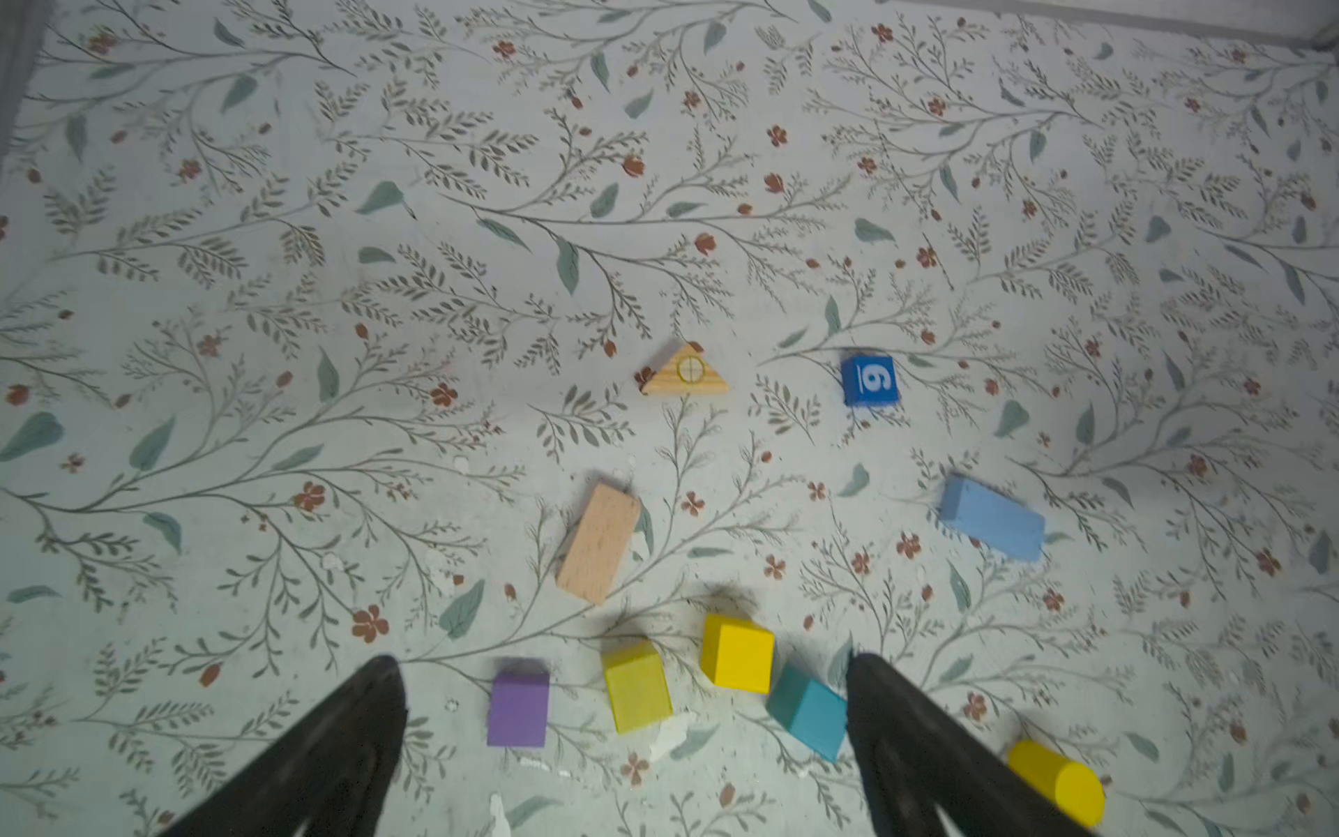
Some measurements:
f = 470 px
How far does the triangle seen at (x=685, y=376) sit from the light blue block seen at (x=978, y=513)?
20.8 centimeters.
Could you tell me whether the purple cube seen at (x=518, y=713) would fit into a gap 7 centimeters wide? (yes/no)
Yes.
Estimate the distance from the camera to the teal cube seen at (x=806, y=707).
25.3 centimeters.
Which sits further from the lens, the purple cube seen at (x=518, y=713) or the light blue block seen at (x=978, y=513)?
The light blue block.
